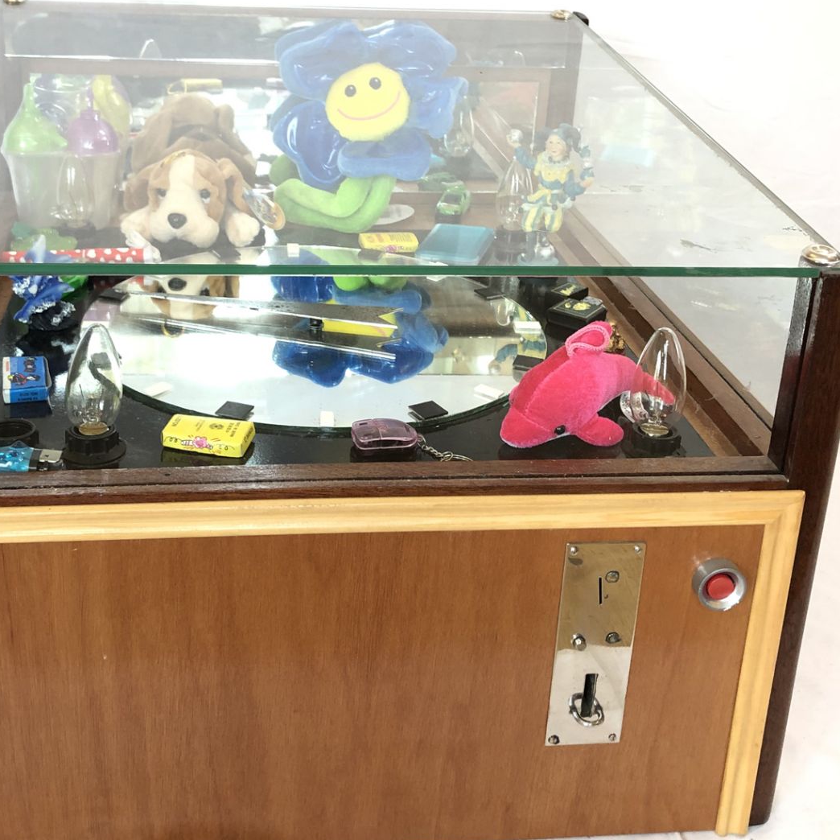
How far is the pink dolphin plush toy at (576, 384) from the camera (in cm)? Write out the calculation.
Edges: (520, 448), (627, 356)
Physical size ≈ 12.6 cm
Apparent size = √((627 - 520)² + (448 - 356)²) = 141 px
Focal length ≈ 1400 px
Distance from the camera = focal length × physical size / apparent size = 1400 × 12.6 / 141 = 125.1 cm
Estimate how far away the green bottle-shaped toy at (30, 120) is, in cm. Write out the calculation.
Edges: (33, 77), (33, 155)
Physical size ≈ 7.6 cm
Apparent size = 155 - 77 = 78 px
Distance from the camera = focal length × physical size / apparent size = 1400 × 7.6 / 78 = 136.4 cm
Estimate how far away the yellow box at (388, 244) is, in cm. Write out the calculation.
Edges: (358, 243), (419, 243)
Physical size ≈ 5.0 cm
Apparent size = 419 - 358 = 61 px
Distance from the camera = focal length × physical size / apparent size = 1400 × 5.0 / 61 = 114.8 cm
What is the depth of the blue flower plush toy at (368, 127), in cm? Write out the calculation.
Edges: (348, 20), (348, 232)
Physical size ≈ 21.0 cm
Apparent size = 232 - 20 = 212 px
Distance from the camera = focal length × physical size / apparent size = 1400 × 21.0 / 212 = 138.7 cm
